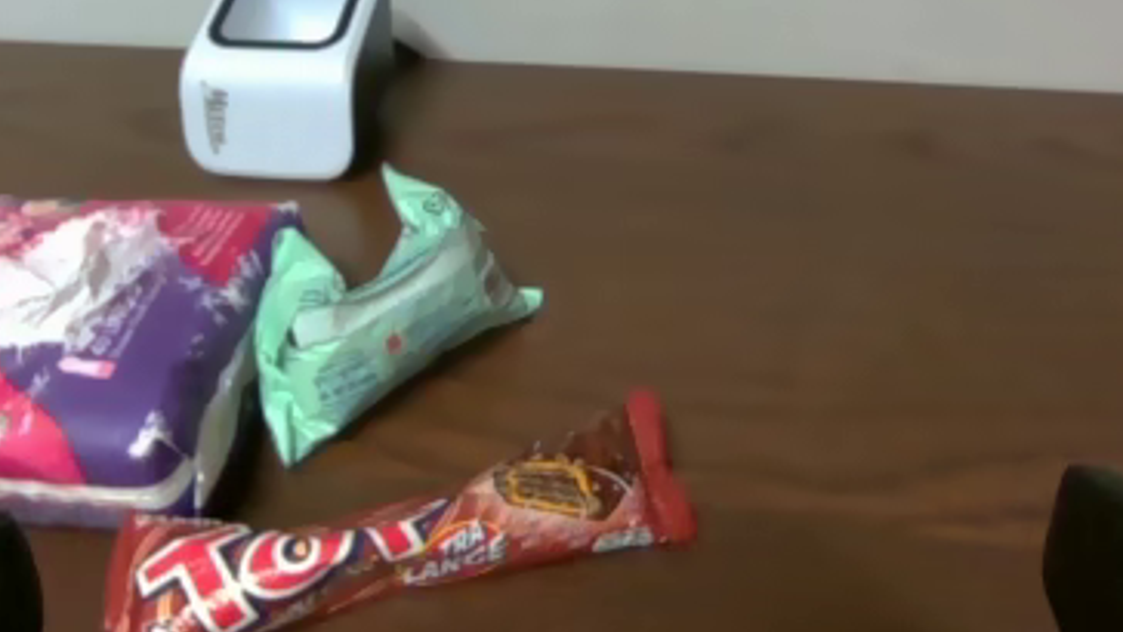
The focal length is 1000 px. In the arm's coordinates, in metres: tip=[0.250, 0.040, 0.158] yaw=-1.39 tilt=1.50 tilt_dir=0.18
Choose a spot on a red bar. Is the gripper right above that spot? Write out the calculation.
Red bar: pixel (387, 544)
Where the gripper would land: below the picture
Gap right in the picture ~ -0.039 m
Gap up in the picture ~ 0.134 m
Picture right, in the arm's axes = (cos(yaw), sin(yaw)) = (cos(-1.39), sin(-1.39)) = (0.180, -0.984)
Picture up, in the arm's axes = (-sin(yaw), cos(yaw)) = (0.984, 0.180)
Move = gap right * picture right + gap up * picture up = -0.039 * (0.180, -0.984) + 0.134 * (0.984, 0.180) = (0.125, 0.062) m
New position = tip + move = (0.250, 0.040) + (0.125, 0.062) = (0.375, 0.102) m
Distance to move = sqrt(0.125**2 + 0.062**2) = 0.140 m
Lined up (within 0.02 m)? 0.140 >= 0.02, so no
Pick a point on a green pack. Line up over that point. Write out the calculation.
Green pack: pixel (374, 319)
Where the gripper would land: below the picture
Gap right in the picture ~ -0.050 m
Gap up in the picture ~ 0.206 m
Picture right, in the arm's axes = (cos(yaw), sin(yaw)) = (cos(-1.39), sin(-1.39)) = (0.180, -0.984)
Picture up, in the arm's axes = (-sin(yaw), cos(yaw)) = (0.984, 0.180)
Move = gap right * picture right + gap up * picture up = -0.050 * (0.180, -0.984) + 0.206 * (0.984, 0.180) = (0.194, 0.086) m
New position = tip + move = (0.250, 0.040) + (0.194, 0.086) = (0.444, 0.126) m
Distance to move = sqrt(0.194**2 + 0.086**2) = 0.212 m
Already lined up (within 0.02 m)? 0.212 >= 0.02, so no
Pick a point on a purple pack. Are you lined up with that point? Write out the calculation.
Purple pack: pixel (35, 359)
Where the gripper would land: below the picture
Gap right in the picture ~ -0.144 m
Gap up in the picture ~ 0.170 m
Picture right, in the arm's axes = (cos(yaw), sin(yaw)) = (cos(-1.39), sin(-1.39)) = (0.180, -0.984)
Picture up, in the arm's axes = (-sin(yaw), cos(yaw)) = (0.984, 0.180)
Move = gap right * picture right + gap up * picture up = -0.144 * (0.180, -0.984) + 0.170 * (0.984, 0.180) = (0.141, 0.172) m
New position = tip + move = (0.250, 0.040) + (0.141, 0.172) = (0.391, 0.212) m
Distance to move = sqrt(0.141**2 + 0.172**2) = 0.222 m
Lined up (within 0.02 m)? 0.222 >= 0.02, so no
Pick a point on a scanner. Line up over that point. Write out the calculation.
Scanner: pixel (285, 57)
Where the gripper would land: below the picture
Gap right in the picture ~ -0.114 m
Gap up in the picture ~ 0.385 m
Picture right, in the arm's axes = (cos(yaw), sin(yaw)) = (cos(-1.39), sin(-1.39)) = (0.180, -0.984)
Picture up, in the arm's axes = (-sin(yaw), cos(yaw)) = (0.984, 0.180)
Move = gap right * picture right + gap up * picture up = -0.114 * (0.180, -0.984) + 0.385 * (0.984, 0.180) = (0.358, 0.181) m
New position = tip + move = (0.250, 0.040) + (0.358, 0.181) = (0.608, 0.221) m
Distance to move = sqrt(0.358**2 + 0.181**2) = 0.401 m
Already lined up (within 0.02 m)? 0.401 >= 0.02, so no
